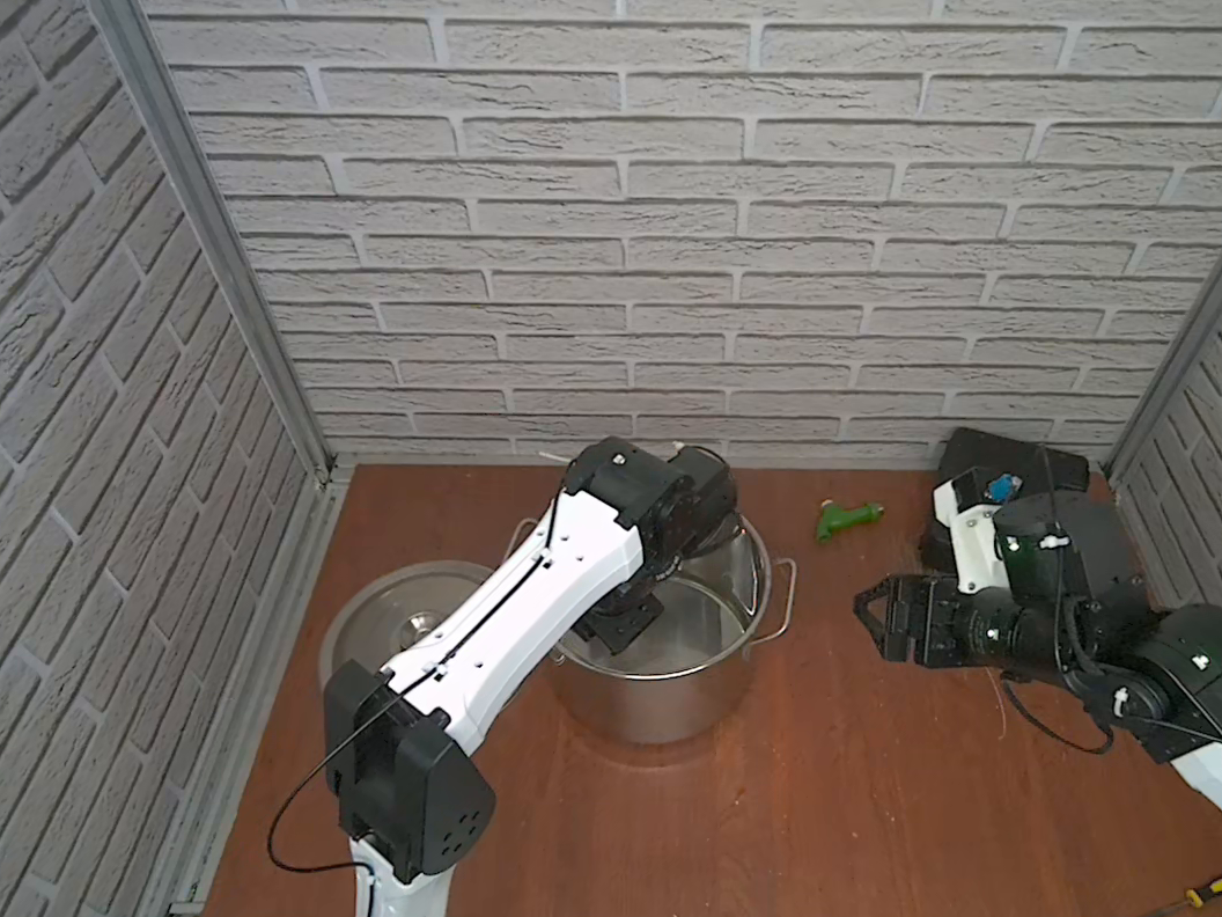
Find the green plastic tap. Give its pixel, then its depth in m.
(832, 518), 1.155 m
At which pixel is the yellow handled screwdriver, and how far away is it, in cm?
(1192, 901), 84.5 cm
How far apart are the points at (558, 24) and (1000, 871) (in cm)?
96.2
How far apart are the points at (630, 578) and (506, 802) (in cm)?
44.5
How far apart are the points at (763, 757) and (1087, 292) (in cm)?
70.1
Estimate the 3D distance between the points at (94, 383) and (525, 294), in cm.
47.4
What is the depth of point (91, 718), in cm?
78.9
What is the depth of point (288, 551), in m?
1.181
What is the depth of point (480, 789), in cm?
51.2
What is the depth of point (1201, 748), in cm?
44.5
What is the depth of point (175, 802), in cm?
93.3
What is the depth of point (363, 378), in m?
1.158
